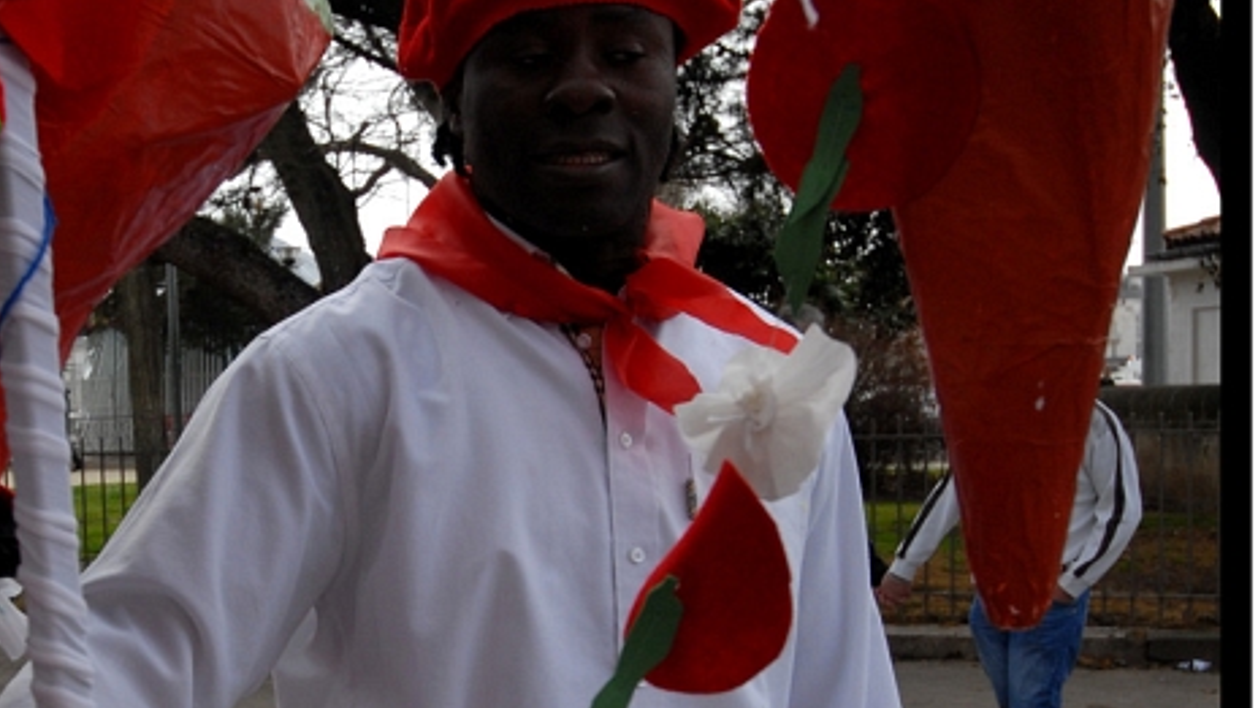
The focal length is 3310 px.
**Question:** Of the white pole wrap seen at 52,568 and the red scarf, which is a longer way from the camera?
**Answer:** Of the pair the white pole wrap seen at 52,568 and the red scarf, the one farther out is the red scarf.

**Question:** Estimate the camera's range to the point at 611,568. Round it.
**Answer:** The depth of the point at 611,568 is 2.5 meters.

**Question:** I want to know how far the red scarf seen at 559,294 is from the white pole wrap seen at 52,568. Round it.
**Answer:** A straight line from the red scarf seen at 559,294 to the white pole wrap seen at 52,568 would be 0.7 meters long.

